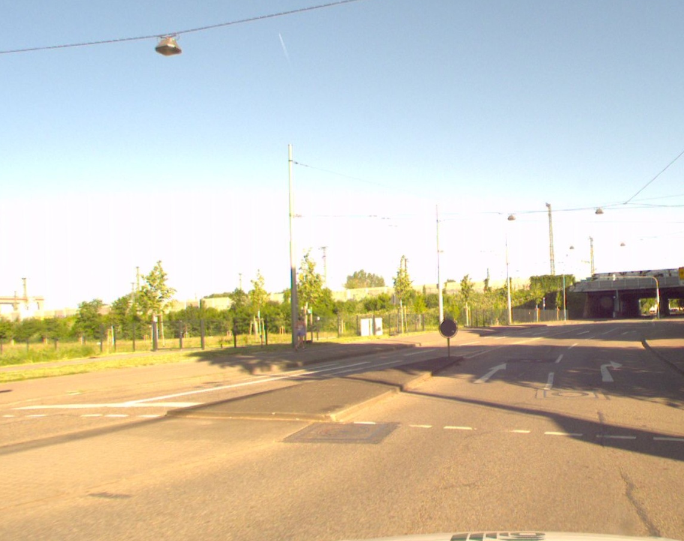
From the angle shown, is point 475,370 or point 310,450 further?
point 475,370

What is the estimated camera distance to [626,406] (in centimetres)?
842

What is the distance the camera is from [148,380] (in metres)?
19.8

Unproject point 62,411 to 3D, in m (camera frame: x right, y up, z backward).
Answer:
(-5.37, -2.87, -13.44)

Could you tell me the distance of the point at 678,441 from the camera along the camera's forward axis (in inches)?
231

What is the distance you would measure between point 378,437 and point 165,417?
465 centimetres

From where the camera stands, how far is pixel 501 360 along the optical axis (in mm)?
19247

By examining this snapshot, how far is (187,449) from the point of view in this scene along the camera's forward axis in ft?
24.0

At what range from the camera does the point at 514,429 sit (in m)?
7.18

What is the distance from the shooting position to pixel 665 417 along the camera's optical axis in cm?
736

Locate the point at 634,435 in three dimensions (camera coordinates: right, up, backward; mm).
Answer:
(3587, -1992, -6424)

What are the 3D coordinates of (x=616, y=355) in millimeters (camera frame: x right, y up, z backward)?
(9785, -2940, -18955)

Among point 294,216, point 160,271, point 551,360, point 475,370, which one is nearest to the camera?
point 475,370

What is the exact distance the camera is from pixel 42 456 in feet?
24.8

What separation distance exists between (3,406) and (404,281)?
32031mm

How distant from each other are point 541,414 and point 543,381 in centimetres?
426

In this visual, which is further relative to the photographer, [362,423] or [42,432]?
[42,432]

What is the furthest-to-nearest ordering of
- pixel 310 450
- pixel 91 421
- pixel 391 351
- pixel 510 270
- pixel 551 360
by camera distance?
pixel 510 270 → pixel 391 351 → pixel 551 360 → pixel 91 421 → pixel 310 450

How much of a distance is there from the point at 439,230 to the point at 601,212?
47.0ft

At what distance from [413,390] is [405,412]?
288 cm

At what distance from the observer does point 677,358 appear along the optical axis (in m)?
15.1

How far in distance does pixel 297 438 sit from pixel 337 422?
1234mm

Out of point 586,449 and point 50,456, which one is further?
point 50,456
